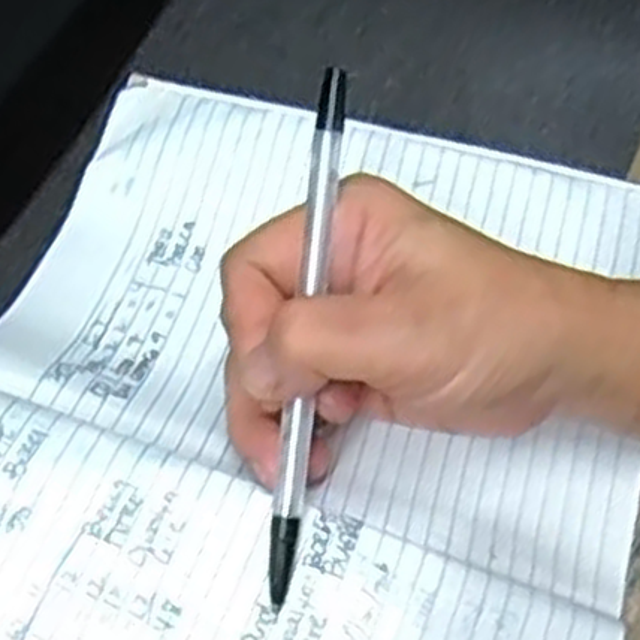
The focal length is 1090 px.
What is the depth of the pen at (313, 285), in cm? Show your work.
Edge pixels: (337, 67), (276, 610)
Physical size across the view ≈ 14.3 cm
Apparent size = √((337 − 276)² + (610 − 67)²) = 546 px
Distance from the camera = focal length × physical size ÷ apparent size = 1090 × 14.3 ÷ 546 = 28.5 cm
